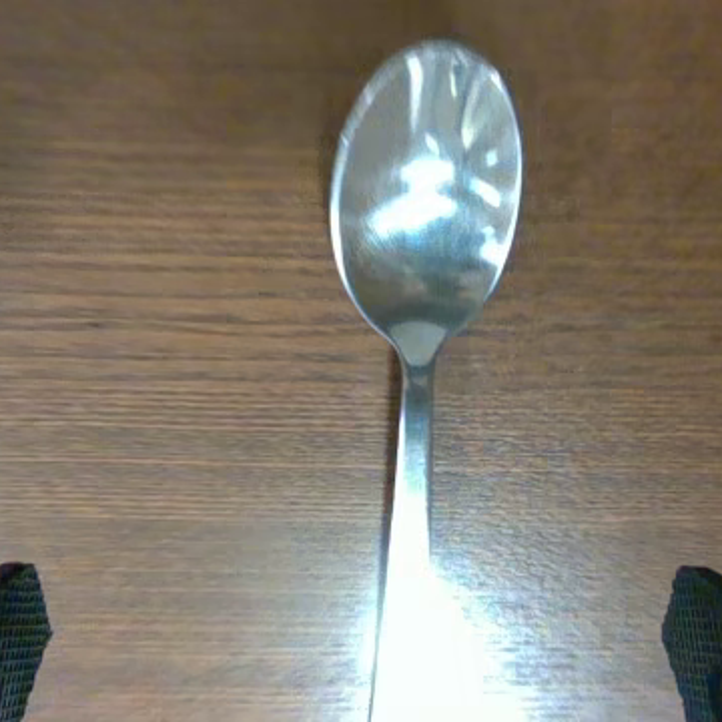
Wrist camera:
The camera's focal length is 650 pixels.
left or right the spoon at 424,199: Right
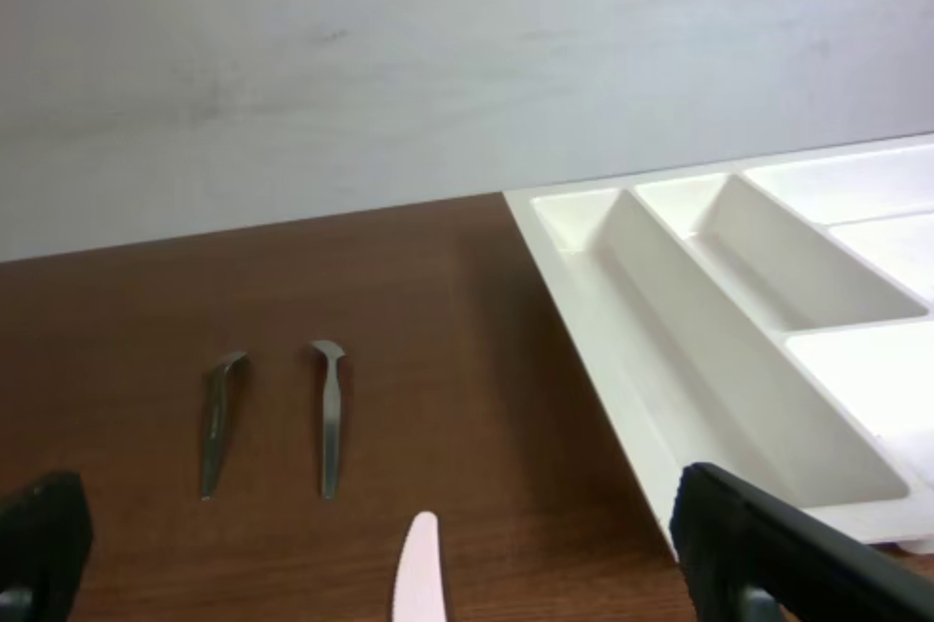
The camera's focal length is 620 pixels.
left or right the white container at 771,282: Right
